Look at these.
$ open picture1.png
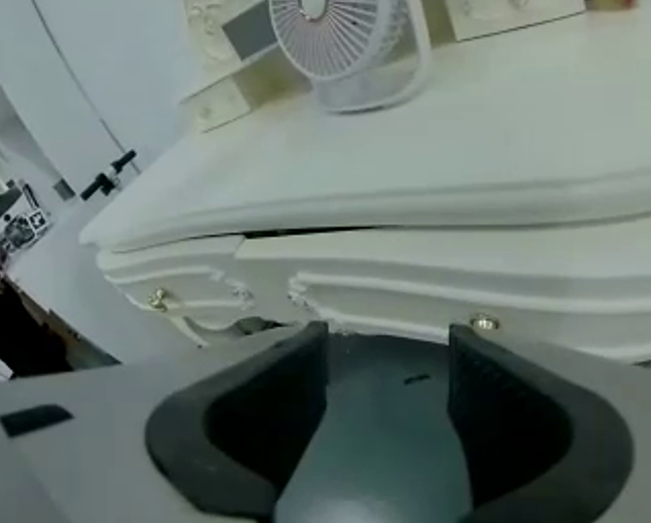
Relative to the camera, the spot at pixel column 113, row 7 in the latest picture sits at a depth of 58.5 cm.
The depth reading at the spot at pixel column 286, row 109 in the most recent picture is 43.4 cm.
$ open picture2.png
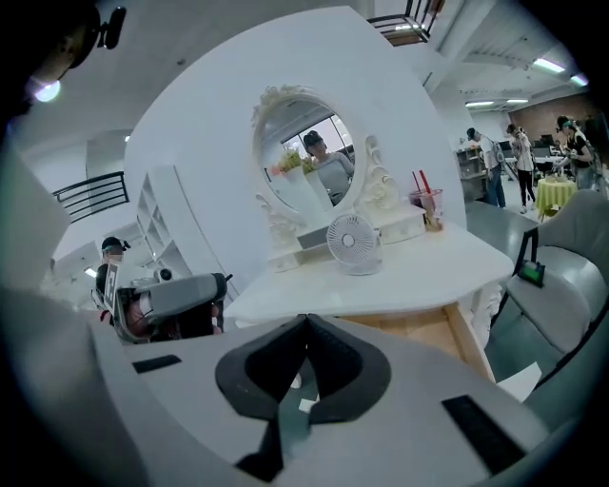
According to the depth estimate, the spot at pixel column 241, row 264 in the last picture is 103.1 cm from the camera.
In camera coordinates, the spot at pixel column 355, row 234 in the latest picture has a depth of 38.2 cm.
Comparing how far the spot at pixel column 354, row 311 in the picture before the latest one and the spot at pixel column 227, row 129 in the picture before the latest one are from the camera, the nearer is the spot at pixel column 354, row 311 in the picture before the latest one.
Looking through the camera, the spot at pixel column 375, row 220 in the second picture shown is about 54.6 cm away.
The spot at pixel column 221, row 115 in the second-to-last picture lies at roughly 55.8 cm from the camera.
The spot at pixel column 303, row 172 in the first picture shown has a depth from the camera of 24.8 cm.
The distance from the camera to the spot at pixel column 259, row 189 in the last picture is 71.3 cm.
